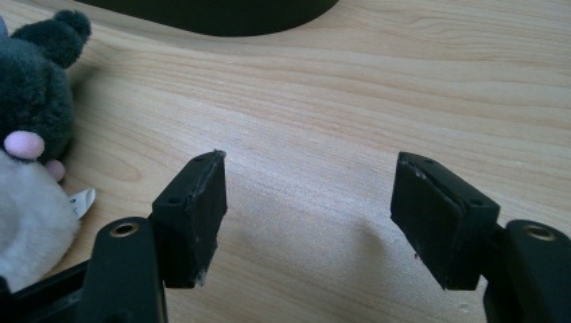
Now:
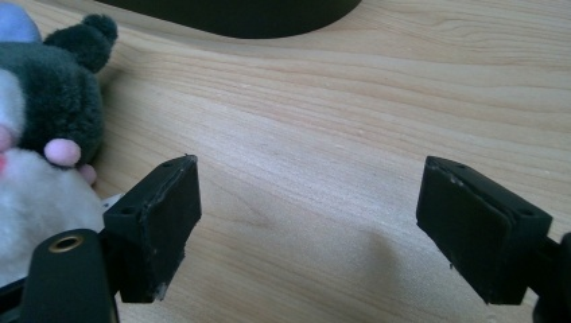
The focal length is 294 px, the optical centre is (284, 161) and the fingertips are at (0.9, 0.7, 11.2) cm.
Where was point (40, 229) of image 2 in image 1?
out of view
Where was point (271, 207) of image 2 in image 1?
[243, 201]
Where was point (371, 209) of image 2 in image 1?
[344, 201]
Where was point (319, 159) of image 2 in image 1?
[294, 153]
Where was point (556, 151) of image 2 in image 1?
[528, 143]
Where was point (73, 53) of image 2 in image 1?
[40, 46]
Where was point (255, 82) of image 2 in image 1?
[231, 79]
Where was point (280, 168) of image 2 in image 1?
[254, 163]
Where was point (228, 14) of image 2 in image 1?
[204, 11]
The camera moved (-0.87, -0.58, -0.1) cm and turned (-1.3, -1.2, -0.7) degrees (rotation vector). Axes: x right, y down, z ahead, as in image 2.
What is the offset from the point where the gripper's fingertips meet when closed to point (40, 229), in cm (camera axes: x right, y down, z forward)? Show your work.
Same point in image 1: out of view, so can't triangulate
Estimated depth ≈ 7.5 cm
Right of the camera = (x - centre x) · depth / focal length = (40 - 284) · 7.5 / 294 = -6.2 cm
Down from the camera = (y - centre y) · depth / focal length = (229 - 161) · 7.5 / 294 = 1.7 cm
Offset = (right, down, depth) - fingertips = (-6.2, 1.7, 7.5) - (0.9, 0.7, 11.2) = (-7.1, 1.0, -3.7) cm
Between the fingers? no
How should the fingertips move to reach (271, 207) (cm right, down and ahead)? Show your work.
Same point in image 1: (243, 201)
Lens distortion: small
With the camera's turn undone = (243, 201) rotated by (1.3, 1.2, 0.7) degrees = (249, 194)
Shift in x = 249 - 271 = -22 px
Pixels from centre = 249 - 284 = -35 px
Depth = (focal length · move right - pixels from centre · move ahead) / shift = (294 · (-0.87) - (-35) · (-0.1)) / (-22) = (-255.78 - 3.5) / (-22) = -259.28 / (-22) = 11.8 cm
Right of the camera = (x - centre x) · depth / focal length = (271 - 284) · 11.8 / 294 = -0.5 cm
Down from the camera = (y - centre y) · depth / focal length = (207 - 161) · 11.8 / 294 = 1.8 cm
Offset = (right, down, depth) - fingertips = (-0.5, 1.8, 11.8) - (0.9, 0.7, 11.2) = (-1.4, 1.1, 0.6) cm
Between the fingers? maybe
